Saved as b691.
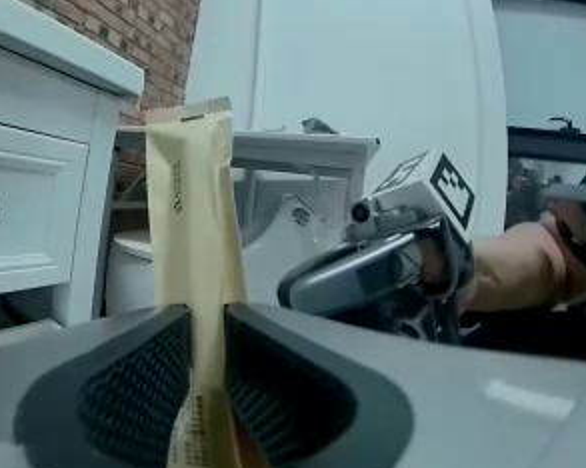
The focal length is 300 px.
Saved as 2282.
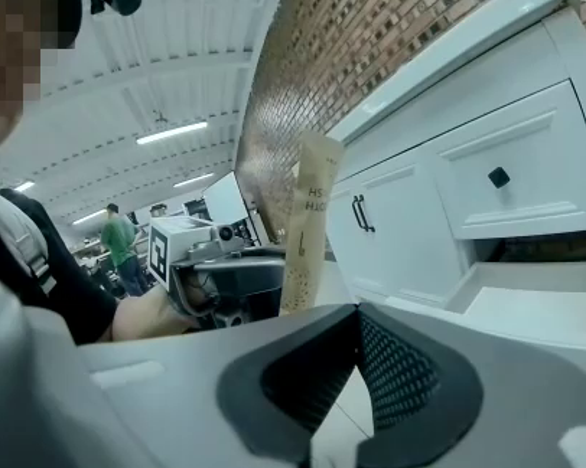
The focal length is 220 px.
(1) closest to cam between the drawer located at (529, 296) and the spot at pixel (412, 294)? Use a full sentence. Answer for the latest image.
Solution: Of the drawer located at (529, 296) and the spot at pixel (412, 294), the one in front from the camera's view is the drawer located at (529, 296).
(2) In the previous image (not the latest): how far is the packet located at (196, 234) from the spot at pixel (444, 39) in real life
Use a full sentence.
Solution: The actual distance between the spot at pixel (444, 39) and the packet located at (196, 234) is close to 137.4 cm.
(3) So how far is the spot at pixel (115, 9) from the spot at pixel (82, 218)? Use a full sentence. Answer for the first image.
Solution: The distance separating the spot at pixel (115, 9) and the spot at pixel (82, 218) is roughly 92.3 cm.
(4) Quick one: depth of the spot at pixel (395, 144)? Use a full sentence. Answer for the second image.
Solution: As far as I can tell, the spot at pixel (395, 144) is 42.9 cm from the camera.
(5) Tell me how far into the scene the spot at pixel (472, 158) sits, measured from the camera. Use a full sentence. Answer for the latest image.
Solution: Measured from the camera, the spot at pixel (472, 158) is 28.0 cm away.
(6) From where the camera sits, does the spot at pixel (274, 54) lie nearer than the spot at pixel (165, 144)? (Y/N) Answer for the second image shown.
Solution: Y
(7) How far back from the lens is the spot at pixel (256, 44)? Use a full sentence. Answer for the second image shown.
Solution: The spot at pixel (256, 44) is at a depth of 209.1 cm.
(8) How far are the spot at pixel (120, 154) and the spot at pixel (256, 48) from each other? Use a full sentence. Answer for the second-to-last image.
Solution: Taking depth into account, the spot at pixel (120, 154) and the spot at pixel (256, 48) are 81.2 cm apart.
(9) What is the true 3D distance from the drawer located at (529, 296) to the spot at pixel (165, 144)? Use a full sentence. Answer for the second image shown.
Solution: The spot at pixel (165, 144) lies at a distance from the drawer located at (529, 296) of about 489.9 cm.
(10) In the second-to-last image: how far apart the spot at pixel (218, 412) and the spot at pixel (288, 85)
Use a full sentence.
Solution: In the real scene, the spot at pixel (218, 412) and the spot at pixel (288, 85) are separated by 130.5 cm, point to point.
